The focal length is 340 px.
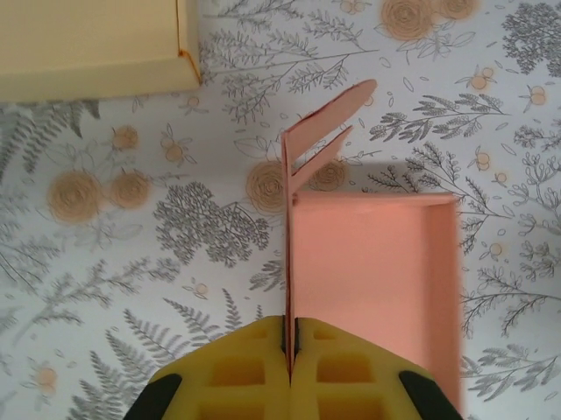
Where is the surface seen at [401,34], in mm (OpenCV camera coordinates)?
(93, -139, 266)

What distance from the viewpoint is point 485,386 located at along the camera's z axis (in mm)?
245

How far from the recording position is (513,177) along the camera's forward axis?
0.850 ft

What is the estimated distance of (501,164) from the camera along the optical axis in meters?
0.260

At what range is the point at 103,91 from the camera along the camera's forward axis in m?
0.248

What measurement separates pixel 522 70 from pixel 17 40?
36.2cm

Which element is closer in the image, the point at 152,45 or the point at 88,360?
the point at 152,45

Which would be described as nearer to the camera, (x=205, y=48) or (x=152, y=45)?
(x=152, y=45)

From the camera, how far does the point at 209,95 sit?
25.9cm

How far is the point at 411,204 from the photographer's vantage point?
243 mm

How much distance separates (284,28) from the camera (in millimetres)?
265

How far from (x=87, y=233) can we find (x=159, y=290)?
0.225 feet

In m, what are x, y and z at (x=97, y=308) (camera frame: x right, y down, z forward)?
(-0.135, 0.071, 0.245)

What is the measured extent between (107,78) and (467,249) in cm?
28.6

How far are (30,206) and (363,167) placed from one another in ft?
0.819

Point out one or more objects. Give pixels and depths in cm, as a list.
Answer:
- pink paper box [372,280]: 24.4 cm
- yellow box [88,44]: 21.7 cm

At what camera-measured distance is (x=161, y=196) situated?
0.253 metres
